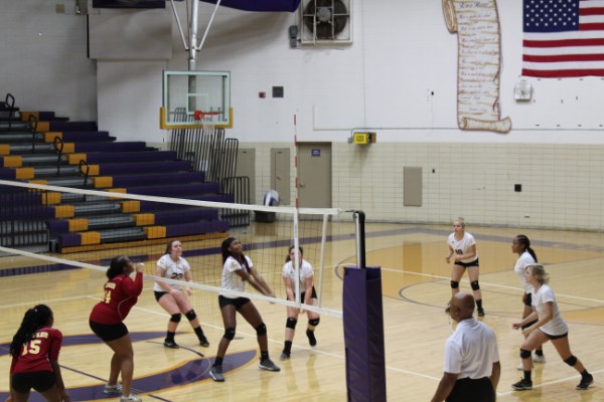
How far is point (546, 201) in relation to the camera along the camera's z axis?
26.0 metres

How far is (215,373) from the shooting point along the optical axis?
11.4 metres

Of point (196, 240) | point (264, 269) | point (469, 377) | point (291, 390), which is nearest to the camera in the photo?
point (469, 377)

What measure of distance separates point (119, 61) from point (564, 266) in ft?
49.7

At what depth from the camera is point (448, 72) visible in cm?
2680

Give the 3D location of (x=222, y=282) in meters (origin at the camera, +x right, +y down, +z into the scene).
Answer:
(-1.04, 1.08, 11.84)

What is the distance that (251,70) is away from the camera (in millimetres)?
28359

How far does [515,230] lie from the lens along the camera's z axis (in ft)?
85.2

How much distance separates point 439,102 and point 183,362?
16571mm

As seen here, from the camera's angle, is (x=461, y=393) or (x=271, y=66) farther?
(x=271, y=66)

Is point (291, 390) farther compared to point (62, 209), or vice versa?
point (62, 209)

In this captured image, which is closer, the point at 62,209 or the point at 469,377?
the point at 469,377

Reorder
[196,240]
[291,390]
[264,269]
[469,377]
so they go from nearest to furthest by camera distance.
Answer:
[469,377] < [291,390] < [264,269] < [196,240]

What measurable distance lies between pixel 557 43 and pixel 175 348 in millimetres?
16689

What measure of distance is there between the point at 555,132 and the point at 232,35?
407 inches

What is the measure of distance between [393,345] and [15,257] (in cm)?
1160

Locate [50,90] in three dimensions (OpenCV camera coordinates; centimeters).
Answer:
(-797, -350, 2866)

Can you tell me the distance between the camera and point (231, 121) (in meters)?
25.4

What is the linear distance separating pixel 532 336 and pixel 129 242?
46.7 feet

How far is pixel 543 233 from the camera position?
83.4ft

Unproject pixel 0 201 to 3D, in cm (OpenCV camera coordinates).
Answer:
(-734, 1, 2197)

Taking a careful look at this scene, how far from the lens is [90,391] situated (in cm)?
1094

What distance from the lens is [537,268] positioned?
1071 centimetres
